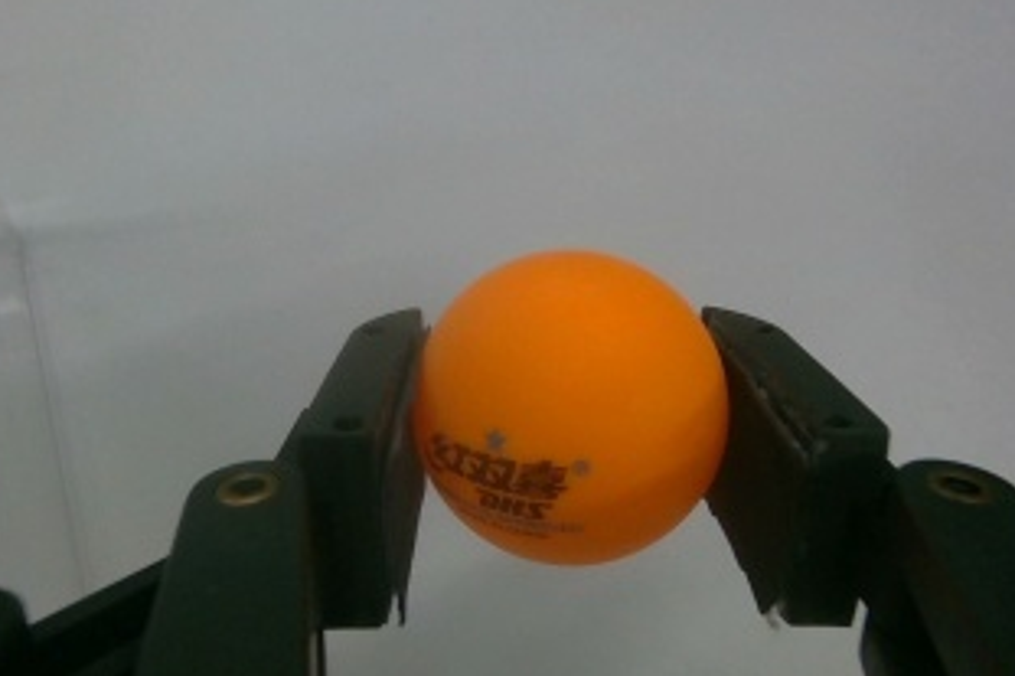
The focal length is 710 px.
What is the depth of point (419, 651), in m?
0.164
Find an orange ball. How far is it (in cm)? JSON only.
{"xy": [572, 390], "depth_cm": 6.9}
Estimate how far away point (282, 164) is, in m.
0.232
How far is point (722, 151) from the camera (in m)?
0.285
